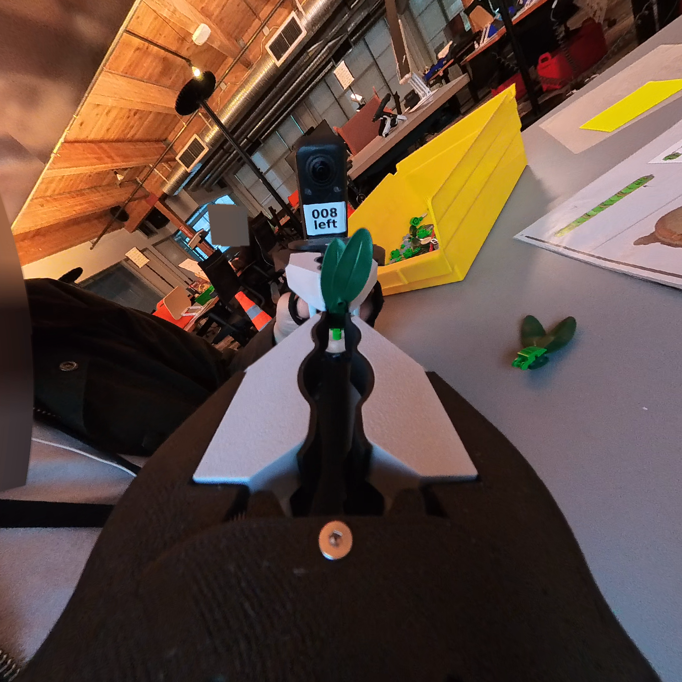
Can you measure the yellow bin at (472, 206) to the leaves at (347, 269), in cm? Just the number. 27.3
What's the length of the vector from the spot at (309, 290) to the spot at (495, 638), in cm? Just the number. 14.9
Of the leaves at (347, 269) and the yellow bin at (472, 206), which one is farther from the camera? yellow bin
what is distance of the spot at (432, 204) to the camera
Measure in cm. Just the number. 27.4
